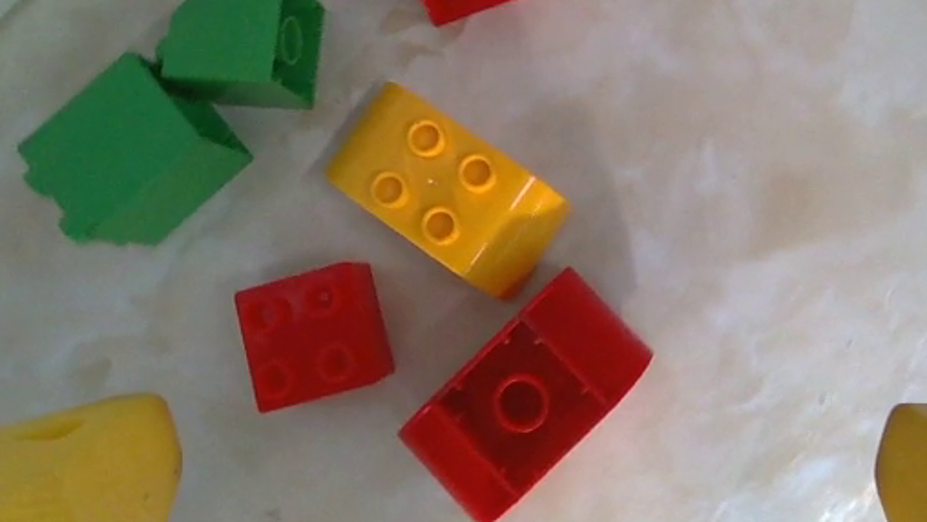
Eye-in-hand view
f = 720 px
Question: How much does the wrist need to advance for the fingertips to be even with the red brick at [524, 398]? Measure in centimeters. Just the number.
Answer: 6.4

Question: Work out how far left or right the yellow brick at [446, 190] is from the claw. Measure in centimeters. Just the number. Positive means right.
Answer: -2.0

Question: How far must the end effector move forward until its tips are level with the yellow brick at [446, 190]? Measure in centimeters. Just the number.
Answer: 9.3

